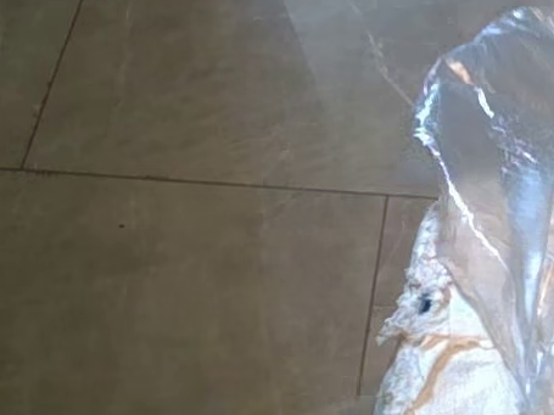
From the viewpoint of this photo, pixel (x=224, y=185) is 865 mm away.
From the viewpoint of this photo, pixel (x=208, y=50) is 954 mm away.
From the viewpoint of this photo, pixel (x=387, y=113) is 857 mm away.
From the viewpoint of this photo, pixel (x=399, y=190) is 811 mm away.
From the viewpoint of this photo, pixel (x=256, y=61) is 931 mm away.
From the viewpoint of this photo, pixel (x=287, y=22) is 947 mm away.
